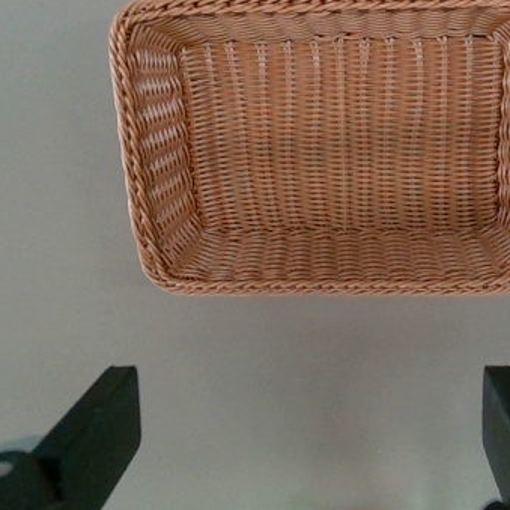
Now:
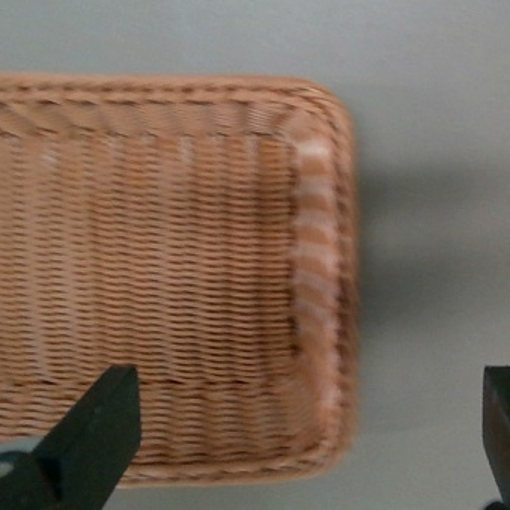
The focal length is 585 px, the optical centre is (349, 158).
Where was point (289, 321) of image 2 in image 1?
[495, 182]
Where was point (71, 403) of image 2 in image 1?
[328, 242]
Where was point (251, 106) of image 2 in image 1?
[485, 10]
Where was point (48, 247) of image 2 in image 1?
[312, 125]
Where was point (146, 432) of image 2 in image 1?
[389, 261]
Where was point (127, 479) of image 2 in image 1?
[383, 289]
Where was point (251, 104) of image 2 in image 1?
[487, 9]
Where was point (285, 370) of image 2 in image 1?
[488, 221]
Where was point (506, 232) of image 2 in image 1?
out of view
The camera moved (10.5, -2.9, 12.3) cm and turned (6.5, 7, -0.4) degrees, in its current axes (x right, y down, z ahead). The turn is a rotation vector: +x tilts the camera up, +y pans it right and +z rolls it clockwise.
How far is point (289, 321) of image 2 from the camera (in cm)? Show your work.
In image 1: (495, 182)
Lens distortion: small
With the camera's turn undone = (495, 182) rotated by (-6.5, -7, 0.4) degrees = (422, 249)
Parallax in x = 422 - 289 = 133 px
Pixels from centre = 422 - 349 = 73 px
Depth = (focal length * move right - pixels from centre * move ahead) / parallax = (585 * 10.5 - 73 * 12.3) / 133 = (6142.5 - 897.9) / 133 = 5244.6 / 133 = 39.4 cm
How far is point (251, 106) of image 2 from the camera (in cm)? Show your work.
In image 1: (485, 10)
Lens distortion: small
With the camera's turn undone = (485, 10) rotated by (-6.5, -7, 0.4) degrees = (410, 82)
Parallax in x = 410 - 251 = 159 px
Pixels from centre = 410 - 349 = 61 px
Depth = (focal length * move right - pixels from centre * move ahead) / parallax = (585 * 10.5 - 61 * 12.3) / 159 = (6142.5 - 750.3) / 159 = 5392.2 / 159 = 33.9 cm
